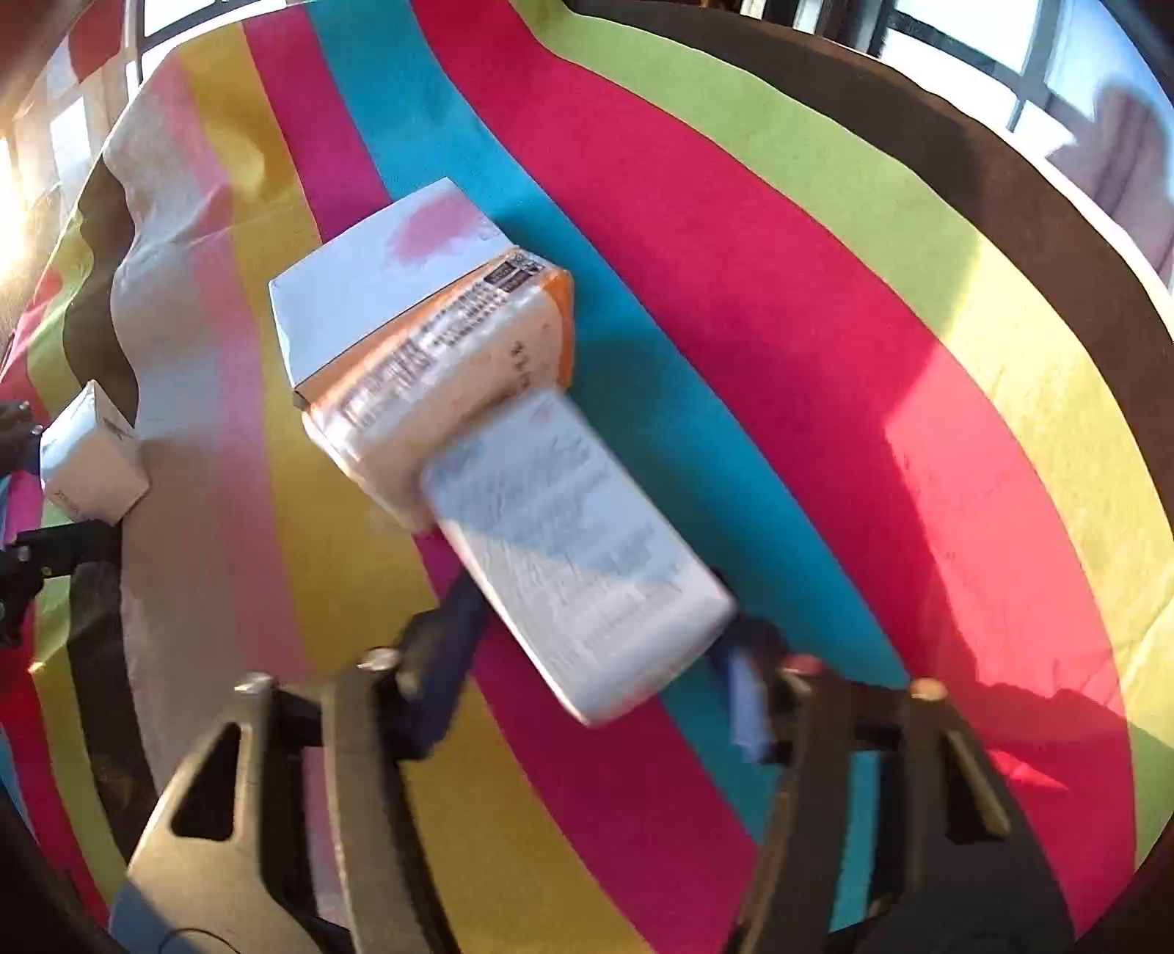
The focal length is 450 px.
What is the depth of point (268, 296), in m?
0.16
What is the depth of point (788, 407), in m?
0.12
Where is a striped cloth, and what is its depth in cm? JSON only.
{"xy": [886, 379], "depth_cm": 10.2}
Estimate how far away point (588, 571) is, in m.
0.08
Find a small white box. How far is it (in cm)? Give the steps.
Location: (601, 591)
Opposite edges: (498, 611), (645, 495)
Size in the image = √((645 - 498)² + (611 - 495)²) = 187 px
True size ≈ 3.4 cm
Depth = focal length × true size / size in the image = 450 × 3.4 / 187 = 8.2 cm
